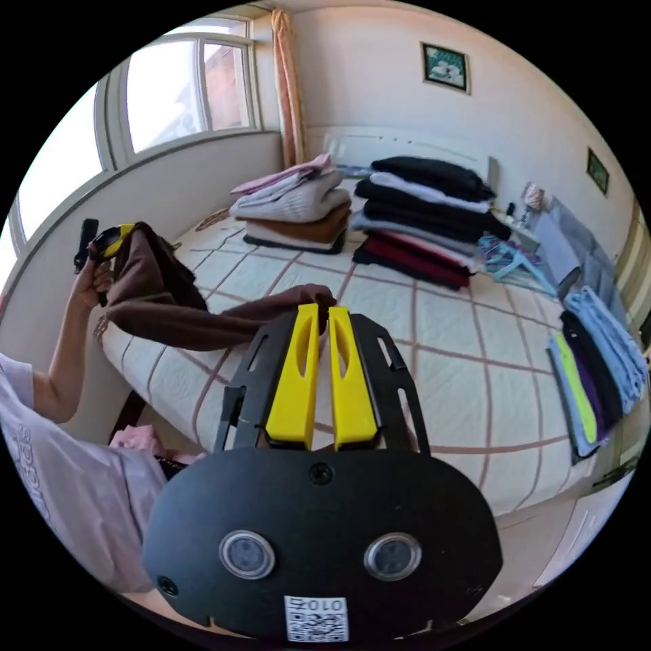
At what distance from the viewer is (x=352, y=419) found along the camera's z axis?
0.212 ft

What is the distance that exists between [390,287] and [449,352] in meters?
0.221

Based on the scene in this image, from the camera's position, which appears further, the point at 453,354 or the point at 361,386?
the point at 453,354

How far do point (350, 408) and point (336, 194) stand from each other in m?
0.656

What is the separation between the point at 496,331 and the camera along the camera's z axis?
0.382 m

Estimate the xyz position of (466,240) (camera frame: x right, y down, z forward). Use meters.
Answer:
(0.309, -0.204, 0.326)

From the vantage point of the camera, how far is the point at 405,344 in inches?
14.62

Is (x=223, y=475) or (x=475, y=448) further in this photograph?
(x=475, y=448)

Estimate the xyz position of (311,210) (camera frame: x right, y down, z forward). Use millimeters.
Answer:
(-41, -333, 458)

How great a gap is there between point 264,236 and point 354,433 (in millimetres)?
673

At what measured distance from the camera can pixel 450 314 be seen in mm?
421

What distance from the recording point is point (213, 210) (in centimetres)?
98.0

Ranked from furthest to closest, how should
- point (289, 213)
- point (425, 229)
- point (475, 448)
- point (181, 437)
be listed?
point (289, 213), point (425, 229), point (181, 437), point (475, 448)

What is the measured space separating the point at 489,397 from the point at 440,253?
351mm

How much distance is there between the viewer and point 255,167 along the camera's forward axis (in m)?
1.117

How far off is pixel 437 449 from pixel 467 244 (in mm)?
421

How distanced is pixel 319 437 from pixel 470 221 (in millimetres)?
507

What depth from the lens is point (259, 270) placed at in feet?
1.768

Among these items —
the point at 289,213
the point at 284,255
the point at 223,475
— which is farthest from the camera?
the point at 284,255

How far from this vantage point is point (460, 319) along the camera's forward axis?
41.0cm

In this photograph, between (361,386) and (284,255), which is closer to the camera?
(361,386)

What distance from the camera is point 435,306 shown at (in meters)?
0.435

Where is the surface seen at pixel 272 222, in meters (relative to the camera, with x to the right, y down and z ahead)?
(-0.167, -0.343, 0.525)
